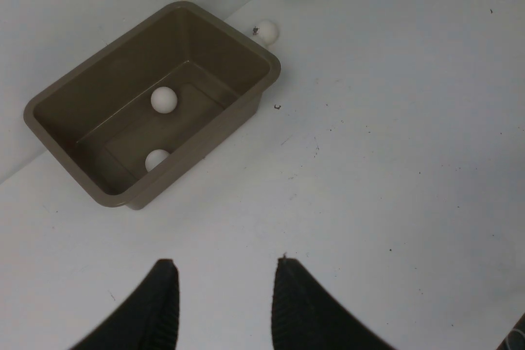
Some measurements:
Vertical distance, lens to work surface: 52.1 centimetres
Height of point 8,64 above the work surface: 15.2 centimetres
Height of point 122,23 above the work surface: 10.6 centimetres
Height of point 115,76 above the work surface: 5.6 centimetres
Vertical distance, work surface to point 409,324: 0.0 centimetres
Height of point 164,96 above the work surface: 4.1 centimetres
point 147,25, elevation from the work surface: 9.3 centimetres
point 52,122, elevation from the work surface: 5.6 centimetres
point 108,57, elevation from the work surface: 9.0 centimetres
